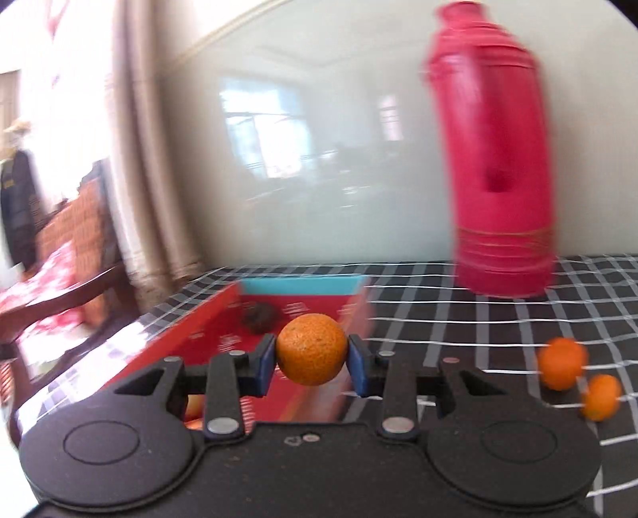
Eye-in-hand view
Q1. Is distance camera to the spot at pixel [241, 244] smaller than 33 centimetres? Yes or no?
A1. No.

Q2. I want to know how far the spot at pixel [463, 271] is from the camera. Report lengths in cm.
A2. Around 33.7 centimetres.

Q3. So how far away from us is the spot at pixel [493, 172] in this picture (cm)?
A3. Around 24.7 centimetres.

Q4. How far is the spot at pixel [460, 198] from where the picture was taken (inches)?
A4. Around 12.0 inches.

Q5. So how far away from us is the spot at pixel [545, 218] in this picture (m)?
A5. Around 0.254 metres.

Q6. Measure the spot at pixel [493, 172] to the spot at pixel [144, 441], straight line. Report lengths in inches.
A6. Around 12.8 inches.

